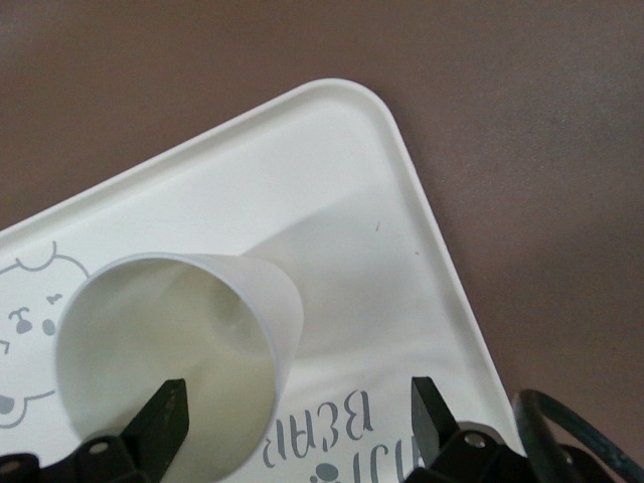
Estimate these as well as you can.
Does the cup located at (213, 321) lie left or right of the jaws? left
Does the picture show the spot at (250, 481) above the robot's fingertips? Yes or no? no
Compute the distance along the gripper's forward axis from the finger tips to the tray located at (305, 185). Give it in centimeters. 4.2 cm
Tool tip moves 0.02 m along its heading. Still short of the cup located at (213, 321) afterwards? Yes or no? yes
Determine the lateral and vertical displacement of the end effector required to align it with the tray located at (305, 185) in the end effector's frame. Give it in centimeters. right by 0.2 cm; up by 8.4 cm
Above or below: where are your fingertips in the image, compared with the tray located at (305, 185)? below
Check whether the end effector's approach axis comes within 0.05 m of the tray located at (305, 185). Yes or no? no
